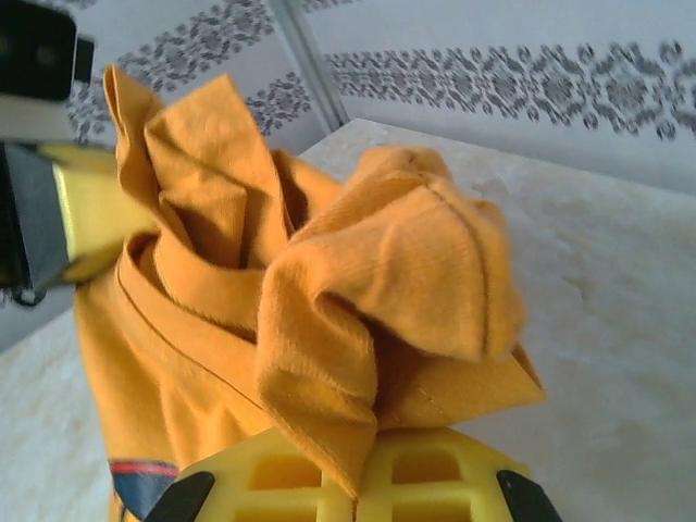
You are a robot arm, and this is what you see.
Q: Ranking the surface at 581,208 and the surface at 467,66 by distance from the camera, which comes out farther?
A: The farther one is the surface at 467,66.
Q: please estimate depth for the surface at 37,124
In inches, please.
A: 7.7 inches.
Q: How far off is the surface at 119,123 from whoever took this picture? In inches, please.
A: It's roughly 5.6 inches from the lens.
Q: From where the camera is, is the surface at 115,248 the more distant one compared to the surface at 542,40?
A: No.
